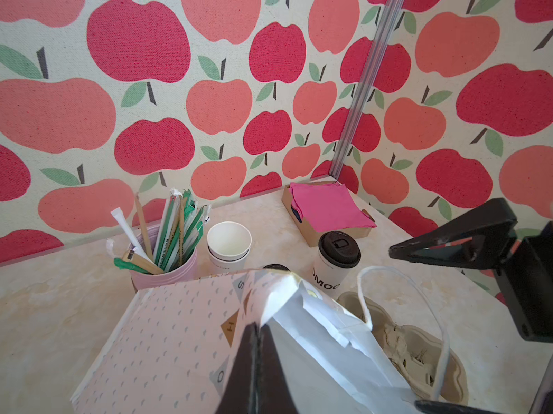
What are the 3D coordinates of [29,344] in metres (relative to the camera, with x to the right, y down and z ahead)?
(-0.416, 0.217, 0.359)

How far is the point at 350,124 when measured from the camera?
0.916m

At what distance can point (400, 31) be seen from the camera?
0.735 metres

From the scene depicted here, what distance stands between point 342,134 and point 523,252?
82.5cm

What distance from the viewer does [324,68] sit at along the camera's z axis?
730mm

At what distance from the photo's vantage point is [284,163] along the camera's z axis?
0.847m

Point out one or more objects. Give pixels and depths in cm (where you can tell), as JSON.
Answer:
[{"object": "takeout coffee", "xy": [335, 257], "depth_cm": 49.1}, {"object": "paper bag", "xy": [163, 341]}, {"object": "napkin box", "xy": [301, 224], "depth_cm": 68.8}]

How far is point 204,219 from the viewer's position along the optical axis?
345 mm

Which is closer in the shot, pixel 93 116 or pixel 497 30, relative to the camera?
pixel 93 116

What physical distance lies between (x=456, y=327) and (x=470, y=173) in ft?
1.254

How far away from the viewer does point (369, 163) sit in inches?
36.15

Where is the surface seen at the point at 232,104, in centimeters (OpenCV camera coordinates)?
(-12.0, -25.8, 61.0)

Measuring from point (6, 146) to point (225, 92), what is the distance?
1.469 feet

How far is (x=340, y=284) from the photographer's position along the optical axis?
1.923 ft

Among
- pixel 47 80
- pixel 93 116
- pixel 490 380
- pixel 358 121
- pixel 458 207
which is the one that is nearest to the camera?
pixel 47 80

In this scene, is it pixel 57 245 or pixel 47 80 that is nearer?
pixel 47 80

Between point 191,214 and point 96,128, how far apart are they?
289 millimetres

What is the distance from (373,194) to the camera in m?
0.935
